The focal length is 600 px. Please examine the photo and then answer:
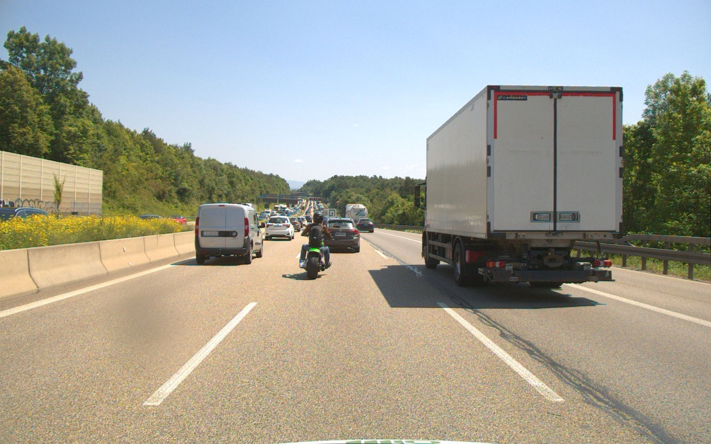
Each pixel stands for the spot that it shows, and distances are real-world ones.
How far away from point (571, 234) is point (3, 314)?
31.4 feet

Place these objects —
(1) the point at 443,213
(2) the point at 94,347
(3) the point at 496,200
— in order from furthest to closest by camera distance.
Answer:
(1) the point at 443,213
(3) the point at 496,200
(2) the point at 94,347

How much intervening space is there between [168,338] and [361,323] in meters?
2.74

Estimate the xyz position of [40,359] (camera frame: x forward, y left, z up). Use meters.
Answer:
(6.44, 3.46, -1.45)

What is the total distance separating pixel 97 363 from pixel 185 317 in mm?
2800

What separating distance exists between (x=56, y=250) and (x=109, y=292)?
1.79 meters

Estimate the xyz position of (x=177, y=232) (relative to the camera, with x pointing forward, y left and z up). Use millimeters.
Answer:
(24687, 7605, -570)

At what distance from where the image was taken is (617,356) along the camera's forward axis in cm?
693

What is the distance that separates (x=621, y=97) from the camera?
10.2 m

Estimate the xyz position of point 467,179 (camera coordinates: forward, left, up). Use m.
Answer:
(13.07, -2.32, 0.81)

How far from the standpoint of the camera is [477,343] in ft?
24.6

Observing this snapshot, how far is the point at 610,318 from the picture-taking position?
9586mm

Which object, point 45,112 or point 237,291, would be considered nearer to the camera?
point 237,291

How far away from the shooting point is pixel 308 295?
11.8m

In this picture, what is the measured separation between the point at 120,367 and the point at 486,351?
4.04 meters

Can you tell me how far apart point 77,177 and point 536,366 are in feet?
211

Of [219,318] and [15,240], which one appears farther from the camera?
[15,240]

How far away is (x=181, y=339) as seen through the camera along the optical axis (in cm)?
757

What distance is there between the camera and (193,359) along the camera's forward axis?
21.3 ft

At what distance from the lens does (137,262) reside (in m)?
17.5

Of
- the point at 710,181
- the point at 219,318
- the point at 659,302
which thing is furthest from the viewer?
the point at 710,181

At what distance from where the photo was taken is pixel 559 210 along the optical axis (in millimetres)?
10797

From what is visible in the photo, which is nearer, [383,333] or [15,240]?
[383,333]
